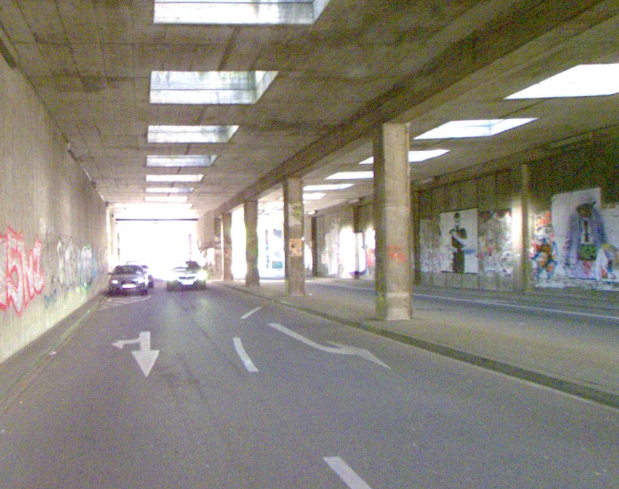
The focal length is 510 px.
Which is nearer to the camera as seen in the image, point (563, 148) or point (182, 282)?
point (563, 148)

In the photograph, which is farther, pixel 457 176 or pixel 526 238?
pixel 457 176

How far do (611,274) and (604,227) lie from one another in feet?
4.50

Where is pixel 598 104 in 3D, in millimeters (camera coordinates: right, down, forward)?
(5934, -3077, 14086)

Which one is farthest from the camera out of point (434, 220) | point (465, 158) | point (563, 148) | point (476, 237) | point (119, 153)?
point (434, 220)

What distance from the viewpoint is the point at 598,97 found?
13.7 metres

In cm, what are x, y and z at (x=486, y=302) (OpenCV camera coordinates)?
(535, 197, 1956)

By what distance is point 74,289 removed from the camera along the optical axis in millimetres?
13935

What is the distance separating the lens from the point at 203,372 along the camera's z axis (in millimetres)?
7330

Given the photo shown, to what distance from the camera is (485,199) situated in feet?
76.0

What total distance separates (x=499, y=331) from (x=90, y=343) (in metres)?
8.39

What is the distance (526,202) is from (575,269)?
9.44ft

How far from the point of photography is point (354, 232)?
3432 cm

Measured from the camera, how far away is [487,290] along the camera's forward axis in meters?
23.1

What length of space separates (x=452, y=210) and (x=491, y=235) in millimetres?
2682

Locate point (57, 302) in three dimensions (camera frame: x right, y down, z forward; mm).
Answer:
(-5987, 1375, 10996)

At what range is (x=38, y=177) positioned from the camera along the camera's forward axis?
941 cm

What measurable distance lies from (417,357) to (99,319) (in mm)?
8570

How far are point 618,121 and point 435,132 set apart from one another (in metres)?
4.24

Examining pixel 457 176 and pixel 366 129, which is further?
pixel 457 176

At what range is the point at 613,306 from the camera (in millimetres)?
17308

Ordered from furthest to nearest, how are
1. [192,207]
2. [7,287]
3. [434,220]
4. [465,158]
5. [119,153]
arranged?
1. [192,207]
2. [434,220]
3. [465,158]
4. [119,153]
5. [7,287]

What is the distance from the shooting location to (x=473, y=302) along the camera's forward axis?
64.5 ft
